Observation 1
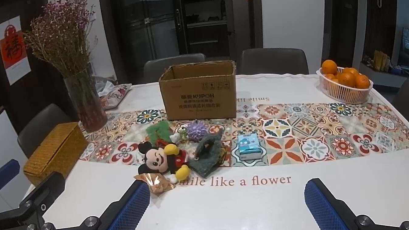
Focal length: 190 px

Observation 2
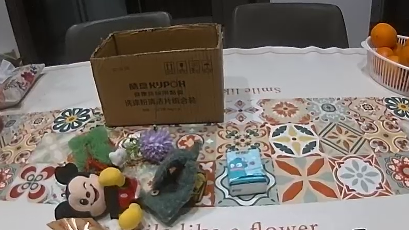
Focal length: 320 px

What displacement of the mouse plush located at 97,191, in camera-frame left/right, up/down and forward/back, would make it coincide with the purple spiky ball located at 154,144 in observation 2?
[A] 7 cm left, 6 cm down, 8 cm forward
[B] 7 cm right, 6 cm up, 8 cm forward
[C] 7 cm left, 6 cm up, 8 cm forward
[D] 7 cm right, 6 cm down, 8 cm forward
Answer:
B
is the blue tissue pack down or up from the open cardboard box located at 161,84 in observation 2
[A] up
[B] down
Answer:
B
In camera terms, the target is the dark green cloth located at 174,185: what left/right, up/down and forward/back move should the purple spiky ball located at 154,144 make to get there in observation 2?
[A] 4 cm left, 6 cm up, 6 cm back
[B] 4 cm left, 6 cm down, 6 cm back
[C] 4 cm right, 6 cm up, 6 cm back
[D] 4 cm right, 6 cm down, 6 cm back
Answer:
D
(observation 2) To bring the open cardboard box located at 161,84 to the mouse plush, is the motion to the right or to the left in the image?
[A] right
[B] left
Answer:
B
